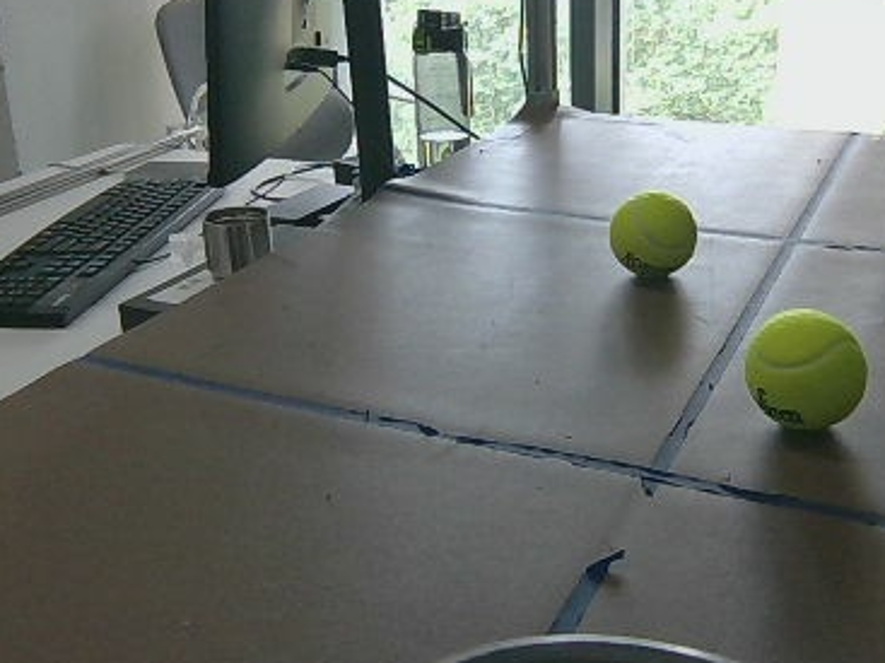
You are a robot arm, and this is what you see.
Does the ball at pixel (809,367) measure wider than 0.03 m across? (yes/no)
yes
From the camera, how far is the ball at pixel (809,367)? Tell me briefly.
The ball at pixel (809,367) is at a depth of 0.608 m.
